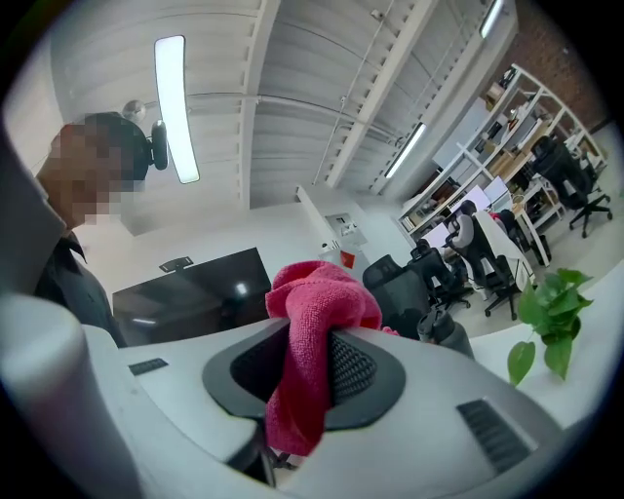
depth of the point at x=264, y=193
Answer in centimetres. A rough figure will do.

roughly 216 cm

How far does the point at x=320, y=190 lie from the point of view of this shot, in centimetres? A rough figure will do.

roughly 237 cm

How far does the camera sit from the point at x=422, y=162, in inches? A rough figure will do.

roughly 100 in

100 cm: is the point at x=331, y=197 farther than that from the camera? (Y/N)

Y

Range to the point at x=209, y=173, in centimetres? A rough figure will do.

roughly 150 cm

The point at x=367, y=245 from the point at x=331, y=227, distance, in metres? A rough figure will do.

roughly 0.60 m

